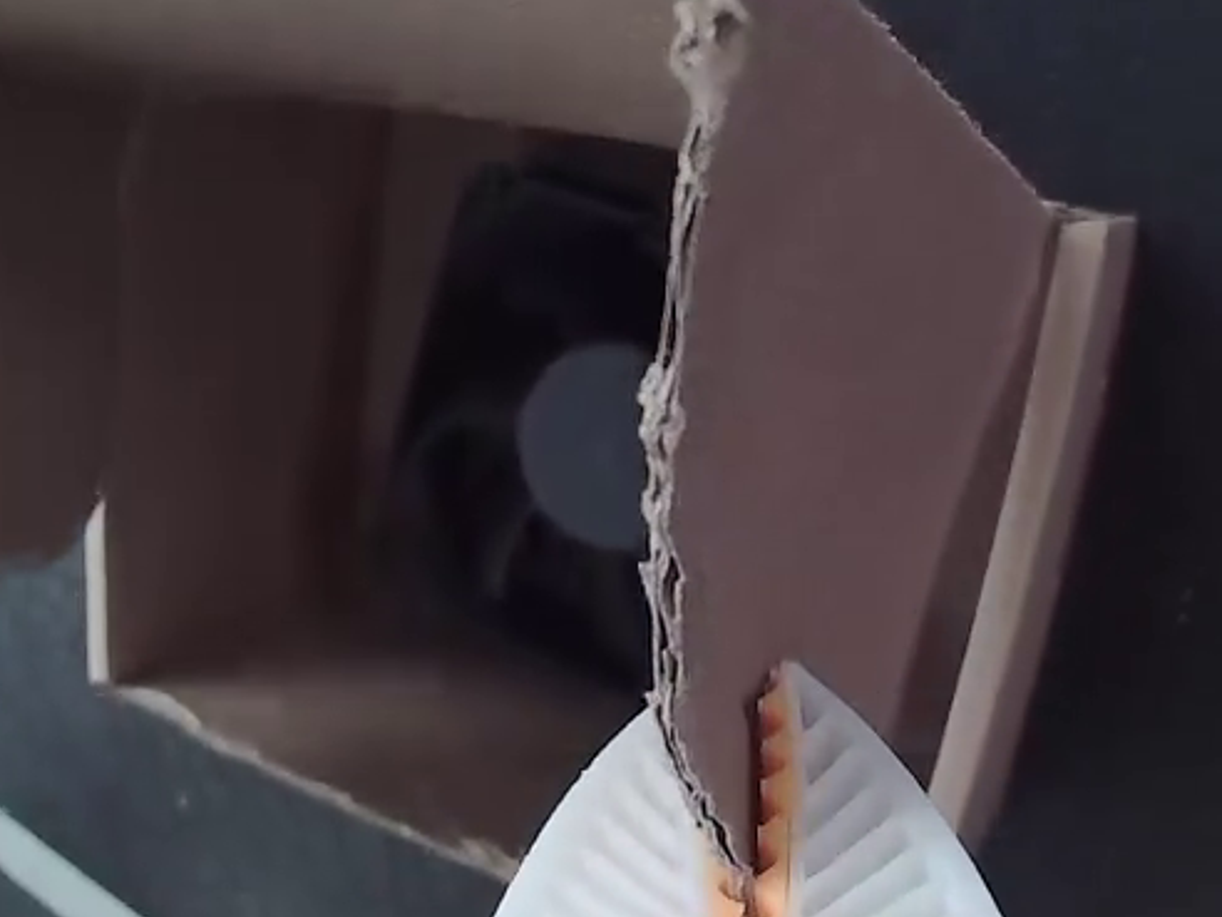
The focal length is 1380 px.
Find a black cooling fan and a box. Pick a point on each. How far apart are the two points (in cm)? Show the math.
Black cooling fan: pixel (522, 473), depth: about 28.1 cm
Box: pixel (117, 269), depth: about 24.2 cm
Gap across the image: about 8.7 cm
Depth gap = 28.1 - 24.2 = 3.9 cm
Total distance = sqrt(gap across the image^2 + depth gap^2) = sqrt(8.7^2 + 3.9^2) = 9.5 cm
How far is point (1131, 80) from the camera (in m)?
0.25
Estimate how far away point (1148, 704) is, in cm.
26.8
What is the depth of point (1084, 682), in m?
0.27
